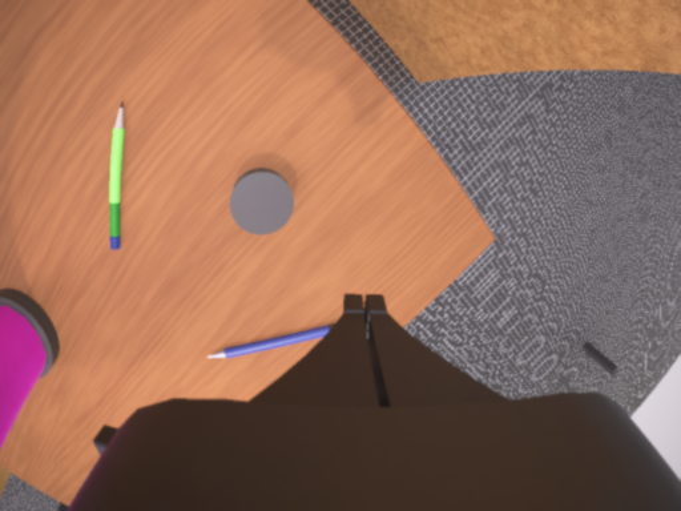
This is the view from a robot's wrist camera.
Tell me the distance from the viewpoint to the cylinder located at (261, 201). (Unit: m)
Approximately 0.222 m.

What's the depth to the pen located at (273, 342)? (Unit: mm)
Approximately 280 mm.

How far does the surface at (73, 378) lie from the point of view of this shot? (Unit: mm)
Approximately 256 mm.

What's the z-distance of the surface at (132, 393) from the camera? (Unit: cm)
Approximately 27.7 cm.

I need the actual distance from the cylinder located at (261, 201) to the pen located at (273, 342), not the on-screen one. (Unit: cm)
Approximately 12.3 cm.

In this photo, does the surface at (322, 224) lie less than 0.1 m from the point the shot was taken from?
No.

